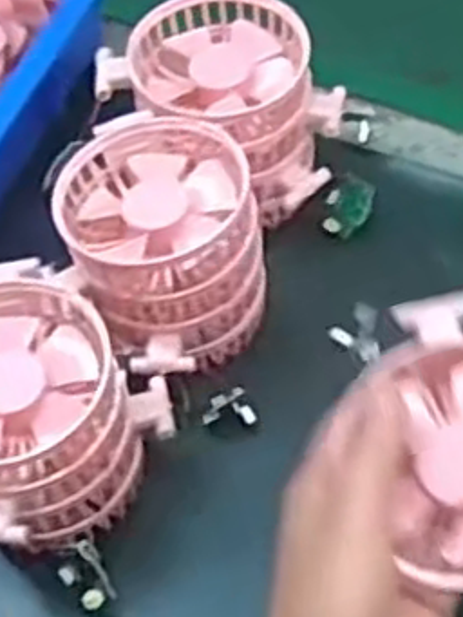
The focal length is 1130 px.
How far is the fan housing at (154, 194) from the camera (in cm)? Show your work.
Endpoints: (51, 205), (257, 206)
Real span ≈ 9.6 cm
Apparent span = √((257 - 51)² + (206 - 205)²) = 206 px
Distance = focal length × real span / apparent span = 1130 × 9.6 / 206 = 52.7 cm
